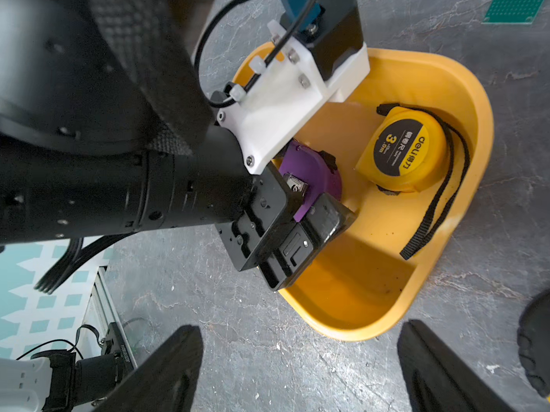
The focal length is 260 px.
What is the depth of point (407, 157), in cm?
17.9
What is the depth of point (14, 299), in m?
0.58
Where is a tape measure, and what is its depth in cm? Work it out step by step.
Location: (402, 161)
Opposite edges: (375, 133), (442, 176)
Size in pixels = sqrt((442 - 375)^2 + (176 - 133)^2) = 80 px
Real size ≈ 5.5 cm
Distance = focal length * real size / size in pixels = 260 * 5.5 / 80 = 17.9 cm
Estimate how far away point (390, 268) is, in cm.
20.0
